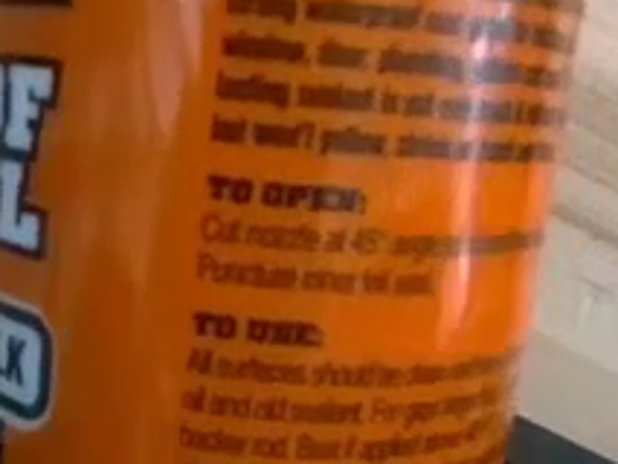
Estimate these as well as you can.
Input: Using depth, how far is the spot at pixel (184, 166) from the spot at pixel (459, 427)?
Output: Roughly 2.9 cm.
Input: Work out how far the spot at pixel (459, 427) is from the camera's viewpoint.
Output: Roughly 7.3 cm from the viewpoint.
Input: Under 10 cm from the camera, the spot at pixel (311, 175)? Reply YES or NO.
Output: YES
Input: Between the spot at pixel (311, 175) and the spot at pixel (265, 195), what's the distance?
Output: Best guess: 0.3 cm.
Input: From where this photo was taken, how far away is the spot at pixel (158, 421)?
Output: Somewhere near 6.5 cm.
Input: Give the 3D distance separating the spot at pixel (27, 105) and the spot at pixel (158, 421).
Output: 2.4 cm or so.
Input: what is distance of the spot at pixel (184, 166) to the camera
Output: Estimated at 6.3 cm.
